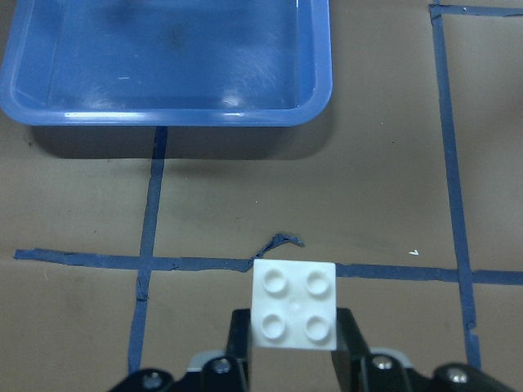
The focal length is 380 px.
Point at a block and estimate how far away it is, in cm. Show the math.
Pixel: (292, 309)
Edges: (292, 348), (297, 262)
Span in the image = sqrt((297 - 292)^2 + (348 - 262)^2) = 86 px
True span: about 3.1 cm
Distance = focal length * true span / span in the image = 380 * 3.1 / 86 = 13.7 cm
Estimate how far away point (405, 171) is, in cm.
30.4
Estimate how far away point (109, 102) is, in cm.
32.4
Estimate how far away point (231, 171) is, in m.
0.306
